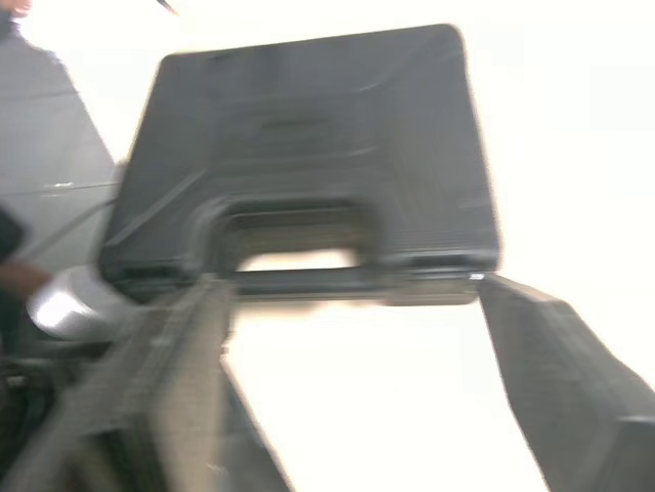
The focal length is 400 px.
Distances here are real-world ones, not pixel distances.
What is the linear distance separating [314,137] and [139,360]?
0.587 ft

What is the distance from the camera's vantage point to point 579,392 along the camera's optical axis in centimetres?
6.2

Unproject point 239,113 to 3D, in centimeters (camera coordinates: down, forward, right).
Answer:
(-7.7, 24.0, -5.3)

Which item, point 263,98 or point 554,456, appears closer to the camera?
point 554,456

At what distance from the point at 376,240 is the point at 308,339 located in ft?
0.258

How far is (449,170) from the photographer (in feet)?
0.669

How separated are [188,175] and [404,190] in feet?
0.389

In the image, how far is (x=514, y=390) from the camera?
0.082 meters

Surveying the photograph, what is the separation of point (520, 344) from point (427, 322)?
5.96 inches

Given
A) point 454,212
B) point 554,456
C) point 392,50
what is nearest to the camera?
point 554,456

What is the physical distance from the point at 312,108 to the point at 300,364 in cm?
14.8

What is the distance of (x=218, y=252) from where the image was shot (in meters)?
0.214

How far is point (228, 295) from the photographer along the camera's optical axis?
0.355ft

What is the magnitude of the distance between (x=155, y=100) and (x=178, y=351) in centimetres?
23.8

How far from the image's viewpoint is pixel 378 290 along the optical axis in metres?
0.200

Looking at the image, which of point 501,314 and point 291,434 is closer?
point 501,314

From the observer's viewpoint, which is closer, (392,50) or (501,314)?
(501,314)

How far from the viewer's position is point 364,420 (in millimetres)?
211

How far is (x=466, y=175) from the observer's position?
0.201 m

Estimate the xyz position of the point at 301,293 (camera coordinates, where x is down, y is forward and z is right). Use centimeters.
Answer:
(2.5, 20.3, -1.4)

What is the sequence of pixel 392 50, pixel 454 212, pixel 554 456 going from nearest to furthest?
pixel 554 456 → pixel 454 212 → pixel 392 50

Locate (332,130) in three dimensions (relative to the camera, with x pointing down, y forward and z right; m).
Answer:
(-0.062, 0.224, 0.002)

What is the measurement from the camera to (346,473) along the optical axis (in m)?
0.201
